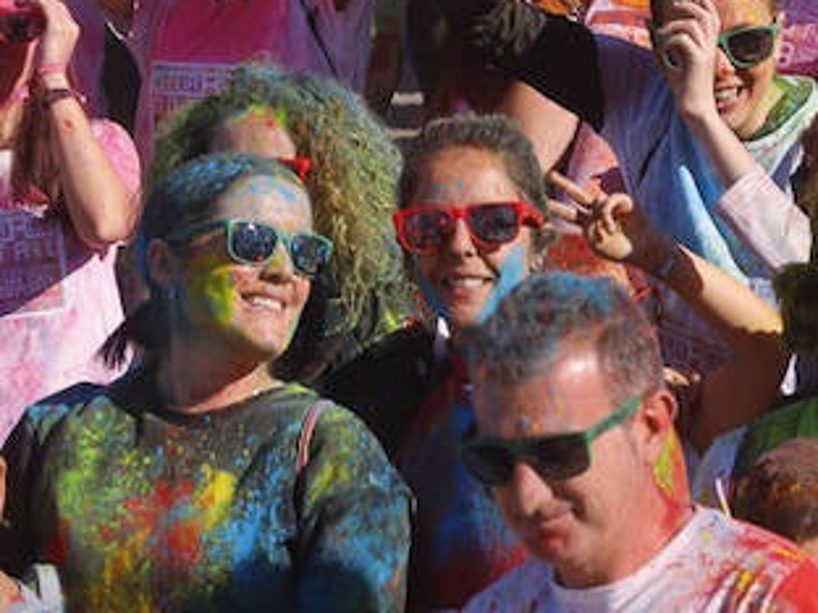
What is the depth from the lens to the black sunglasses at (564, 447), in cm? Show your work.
Opposite edges: (463, 441), (642, 407)
True size across the view ≈ 21.0 cm
Size in the image = √((642 - 463)² + (441 - 407)²) = 182 px
Focal length ≈ 8050 px
Depth = focal length × true size / size in the image = 8050 × 21.0 / 182 = 928.8 cm
